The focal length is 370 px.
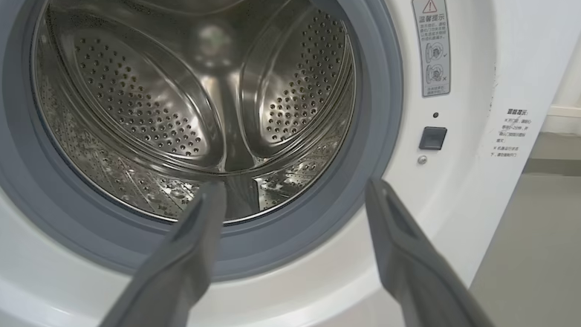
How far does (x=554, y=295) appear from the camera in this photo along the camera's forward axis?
2.592ft

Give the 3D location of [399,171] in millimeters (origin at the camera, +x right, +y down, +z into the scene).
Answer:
(101, 7, 337)

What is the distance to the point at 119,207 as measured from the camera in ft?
1.289

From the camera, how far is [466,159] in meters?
0.327

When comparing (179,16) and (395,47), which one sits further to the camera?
(179,16)

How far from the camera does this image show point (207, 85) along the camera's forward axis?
0.623 m

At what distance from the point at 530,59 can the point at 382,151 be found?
13.8 centimetres

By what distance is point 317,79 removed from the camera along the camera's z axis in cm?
63.1

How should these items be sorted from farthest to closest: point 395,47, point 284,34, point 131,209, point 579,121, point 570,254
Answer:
1. point 579,121
2. point 570,254
3. point 284,34
4. point 131,209
5. point 395,47

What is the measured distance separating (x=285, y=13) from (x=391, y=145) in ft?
1.092

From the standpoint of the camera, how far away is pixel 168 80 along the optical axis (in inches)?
23.43

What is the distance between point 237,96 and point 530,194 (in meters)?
1.016

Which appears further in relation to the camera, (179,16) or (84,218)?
(179,16)

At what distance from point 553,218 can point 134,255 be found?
1.143 m

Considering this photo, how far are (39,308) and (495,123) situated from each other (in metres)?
0.437

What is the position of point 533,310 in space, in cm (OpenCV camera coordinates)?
(49.2, 29.8, 74.8)

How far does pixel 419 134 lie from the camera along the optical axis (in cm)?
31.9

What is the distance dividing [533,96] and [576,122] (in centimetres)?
160.9

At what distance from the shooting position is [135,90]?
1.901ft

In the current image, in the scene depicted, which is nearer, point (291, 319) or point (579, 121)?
point (291, 319)

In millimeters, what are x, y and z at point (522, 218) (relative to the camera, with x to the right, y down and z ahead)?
(656, 157, 1030)

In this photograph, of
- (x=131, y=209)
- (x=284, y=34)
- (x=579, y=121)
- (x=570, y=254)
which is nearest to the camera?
(x=131, y=209)

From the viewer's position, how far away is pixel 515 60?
276 mm
